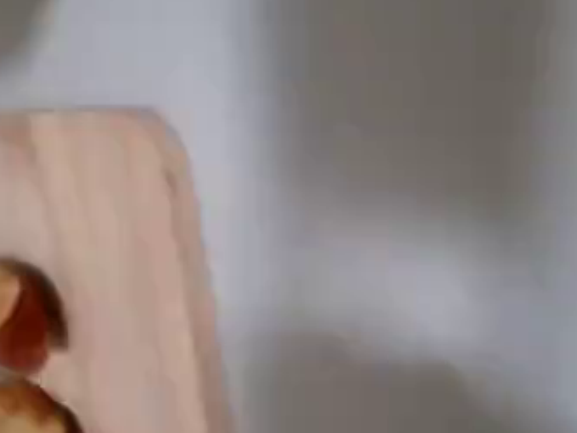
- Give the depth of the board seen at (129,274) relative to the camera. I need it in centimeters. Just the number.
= 11.8
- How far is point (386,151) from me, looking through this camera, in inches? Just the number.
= 3.4
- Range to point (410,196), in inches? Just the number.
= 3.4
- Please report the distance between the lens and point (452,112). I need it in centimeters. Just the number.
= 7.9
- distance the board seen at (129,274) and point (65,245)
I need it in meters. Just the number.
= 0.022
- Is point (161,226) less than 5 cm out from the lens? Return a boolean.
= False
